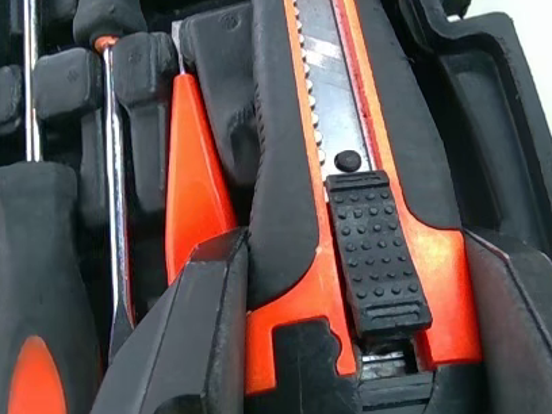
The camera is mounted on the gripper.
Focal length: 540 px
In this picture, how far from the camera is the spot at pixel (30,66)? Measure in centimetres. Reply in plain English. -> The distance from the camera to the spot at pixel (30,66) is 15.2 centimetres.
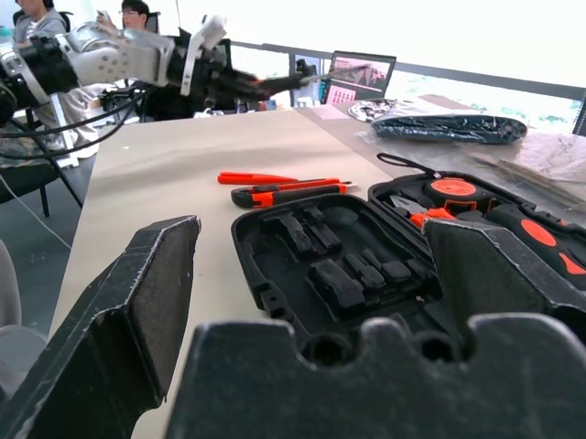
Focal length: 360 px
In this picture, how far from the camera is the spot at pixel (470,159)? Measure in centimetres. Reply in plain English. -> The distance from the camera to the spot at pixel (470,159) is 51.3 centimetres.
